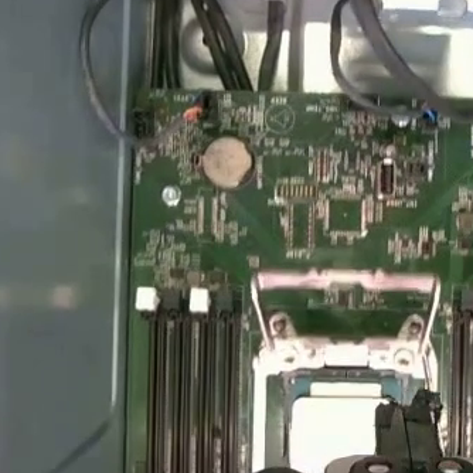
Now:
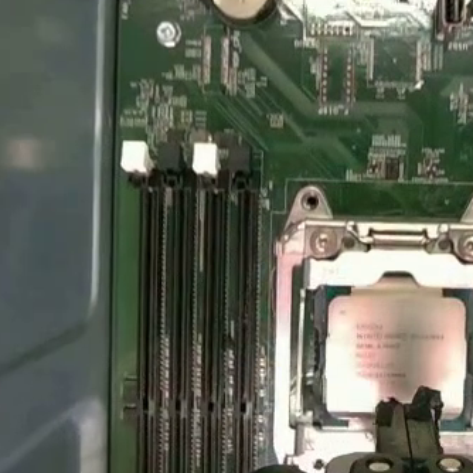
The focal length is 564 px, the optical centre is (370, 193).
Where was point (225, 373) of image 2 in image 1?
[214, 457]
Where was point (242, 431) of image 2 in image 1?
out of view
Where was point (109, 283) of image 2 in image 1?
[125, 388]
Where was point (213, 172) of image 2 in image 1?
[204, 310]
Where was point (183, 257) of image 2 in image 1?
[182, 368]
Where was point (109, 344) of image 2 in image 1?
[124, 435]
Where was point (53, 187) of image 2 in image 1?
[86, 329]
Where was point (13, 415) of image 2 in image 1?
out of view
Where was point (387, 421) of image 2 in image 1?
on the gripper
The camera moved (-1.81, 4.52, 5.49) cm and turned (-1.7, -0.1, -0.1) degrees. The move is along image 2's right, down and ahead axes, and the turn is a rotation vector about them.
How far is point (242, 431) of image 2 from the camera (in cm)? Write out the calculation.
Same point in image 1: out of view, so can't triangulate
Depth by eye ≈ 18.1 cm
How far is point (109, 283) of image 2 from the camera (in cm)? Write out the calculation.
Same point in image 1: (125, 388)
Lens distortion: small
With the camera's turn undone = (125, 388) rotated by (1.7, 0.1, 0.1) degrees = (128, 369)
Disparity in y = 369 - 283 = 86 px
Pixels from centre = 369 - 193 = 176 px
Depth = (focal length * move down - pixels from centre * move ahead) / disparity = (564 * 4.52 - 176 * 5.49) / 86 = (2549.28 - 966.24) / 86 = 1583.04 / 86 = 18.4 cm
